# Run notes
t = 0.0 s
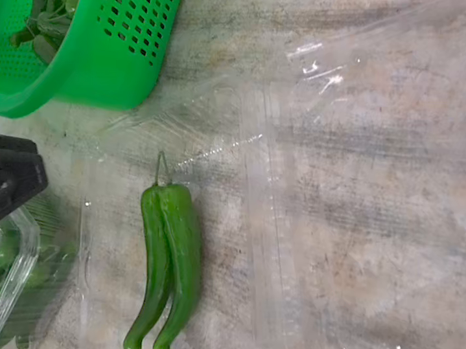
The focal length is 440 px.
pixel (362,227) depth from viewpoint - 0.23 metres
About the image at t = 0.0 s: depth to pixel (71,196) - 0.39 metres
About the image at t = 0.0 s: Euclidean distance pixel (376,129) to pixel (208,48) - 0.15 metres
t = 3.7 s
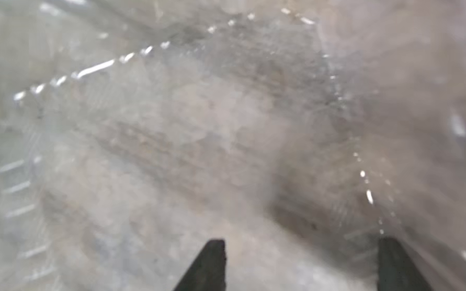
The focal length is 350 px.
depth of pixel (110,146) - 0.14 metres
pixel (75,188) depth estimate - 0.16 metres
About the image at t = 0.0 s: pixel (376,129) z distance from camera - 0.24 metres
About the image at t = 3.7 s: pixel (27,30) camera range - 0.15 metres
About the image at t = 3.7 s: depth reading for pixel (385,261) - 0.09 metres
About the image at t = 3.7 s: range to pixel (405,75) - 0.09 metres
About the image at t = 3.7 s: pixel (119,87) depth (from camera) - 0.14 metres
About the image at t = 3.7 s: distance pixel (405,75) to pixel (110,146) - 0.11 metres
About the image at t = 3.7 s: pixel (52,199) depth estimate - 0.16 metres
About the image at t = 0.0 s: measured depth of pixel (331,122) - 0.26 metres
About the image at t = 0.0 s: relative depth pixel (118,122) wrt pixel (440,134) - 0.16 metres
